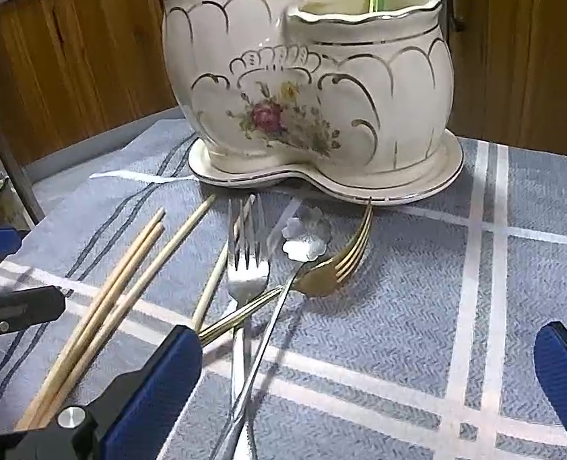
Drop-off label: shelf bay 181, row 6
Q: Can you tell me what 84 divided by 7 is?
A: 12
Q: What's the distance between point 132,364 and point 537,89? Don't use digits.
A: forty-nine centimetres
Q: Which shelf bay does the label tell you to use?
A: Bay 181
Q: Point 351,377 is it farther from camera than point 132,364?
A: no
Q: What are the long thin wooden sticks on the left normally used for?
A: They look like chopsticks, which are normally used for picking up food.
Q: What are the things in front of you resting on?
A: A blue-grey and white striped tablecloth
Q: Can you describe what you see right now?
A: Several wooden sticks, a silver fork, a gold fork and a thin utensil with a flower-shaped end lie on a striped cloth in front of a cream ceramic pot painted with flowers.
